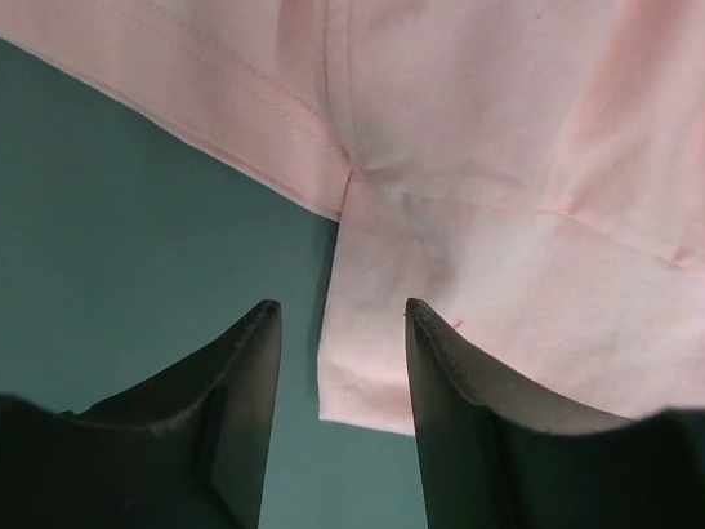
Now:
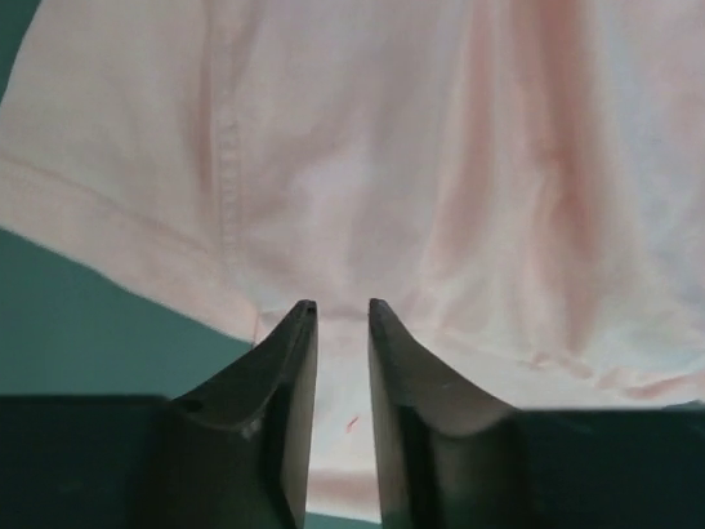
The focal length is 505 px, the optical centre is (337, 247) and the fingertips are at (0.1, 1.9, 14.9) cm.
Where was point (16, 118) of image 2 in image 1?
out of view
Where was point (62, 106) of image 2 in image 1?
out of view
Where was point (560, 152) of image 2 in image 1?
out of view
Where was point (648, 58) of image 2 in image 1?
out of view
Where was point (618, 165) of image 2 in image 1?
out of view
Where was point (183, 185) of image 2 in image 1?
out of view
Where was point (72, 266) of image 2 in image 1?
[114, 106]
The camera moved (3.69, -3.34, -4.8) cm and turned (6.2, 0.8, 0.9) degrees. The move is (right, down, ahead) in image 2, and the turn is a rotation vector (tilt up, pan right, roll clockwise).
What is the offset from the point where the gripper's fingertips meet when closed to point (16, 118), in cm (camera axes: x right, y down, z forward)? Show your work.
Match in image 1: out of view, so can't triangulate
Depth ≈ 18.4 cm
Right of the camera ≈ -11.9 cm
Down from the camera ≈ -4.8 cm
From the fingertips = (right, down, depth) − fingertips = (-11.9, -4.8, 18.4) − (0.1, 1.9, 14.9) = (-12.0, -6.7, 3.5) cm
Between the fingers? no
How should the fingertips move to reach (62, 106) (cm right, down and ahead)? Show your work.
Match in image 1: out of view, so can't triangulate
Depth ≈ 18.5 cm
Right of the camera = (x − centre x) × depth / focal length = (62 − 337) × 18.5 / 505 = -10.1 cm
Down from the camera = (y − centre y) × depth / focal length = (106 − 247) × 18.5 / 505 = -5.2 cm
From the fingertips = (right, down, depth) − fingertips = (-10.1, -5.2, 18.5) − (0.1, 1.9, 14.9) = (-10.2, -7.1, 3.6) cm
Between the fingers? no
